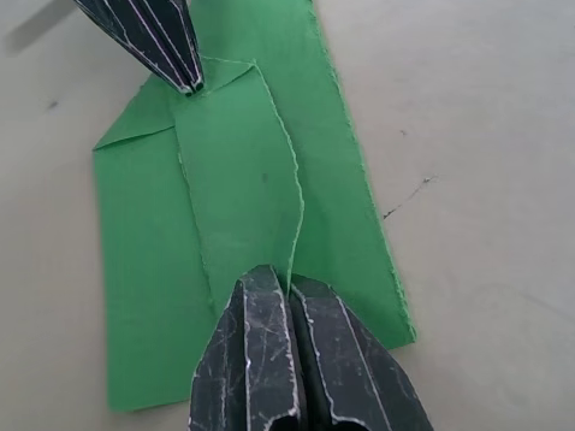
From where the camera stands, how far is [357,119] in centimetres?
11.5

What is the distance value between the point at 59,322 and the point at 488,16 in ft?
0.438

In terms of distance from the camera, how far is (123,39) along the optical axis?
122 millimetres

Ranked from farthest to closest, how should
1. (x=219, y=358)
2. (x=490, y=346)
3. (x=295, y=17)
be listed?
1. (x=295, y=17)
2. (x=490, y=346)
3. (x=219, y=358)

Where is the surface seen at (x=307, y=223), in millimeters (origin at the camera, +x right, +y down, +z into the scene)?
(4, 2, 111)

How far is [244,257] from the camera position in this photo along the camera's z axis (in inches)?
4.44

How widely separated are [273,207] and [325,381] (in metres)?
0.058

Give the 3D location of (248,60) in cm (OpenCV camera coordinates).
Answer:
(-1.1, -4.2, 13.0)

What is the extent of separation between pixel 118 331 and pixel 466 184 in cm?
8.9

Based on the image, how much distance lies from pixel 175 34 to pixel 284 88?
1.24 inches

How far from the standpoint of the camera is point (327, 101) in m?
0.119

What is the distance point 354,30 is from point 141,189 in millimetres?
71

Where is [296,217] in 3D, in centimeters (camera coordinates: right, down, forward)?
(0.2, 0.0, 11.3)

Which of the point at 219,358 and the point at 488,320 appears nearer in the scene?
the point at 219,358

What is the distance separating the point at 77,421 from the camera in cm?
11.0

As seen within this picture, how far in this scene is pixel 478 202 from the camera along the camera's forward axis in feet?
0.337

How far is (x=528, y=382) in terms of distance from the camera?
0.292 ft

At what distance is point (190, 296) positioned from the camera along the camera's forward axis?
0.115m

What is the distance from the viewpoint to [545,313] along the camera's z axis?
9.2 centimetres

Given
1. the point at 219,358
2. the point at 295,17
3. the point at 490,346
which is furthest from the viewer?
the point at 295,17

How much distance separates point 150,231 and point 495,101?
0.089 m

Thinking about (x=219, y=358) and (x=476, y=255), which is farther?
(x=476, y=255)
